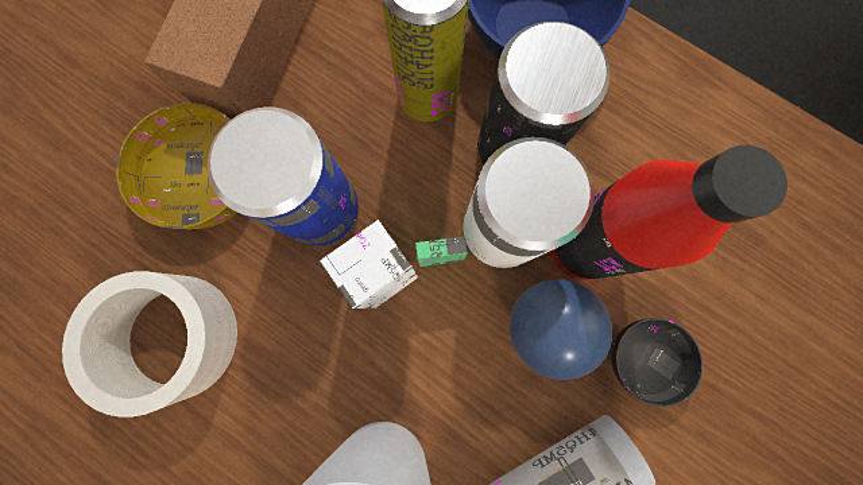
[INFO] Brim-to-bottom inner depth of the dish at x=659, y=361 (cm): 2 cm
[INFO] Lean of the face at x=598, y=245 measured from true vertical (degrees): 0 deg
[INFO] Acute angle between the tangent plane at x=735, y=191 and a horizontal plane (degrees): 0 deg
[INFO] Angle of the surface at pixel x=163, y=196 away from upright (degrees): 90 deg
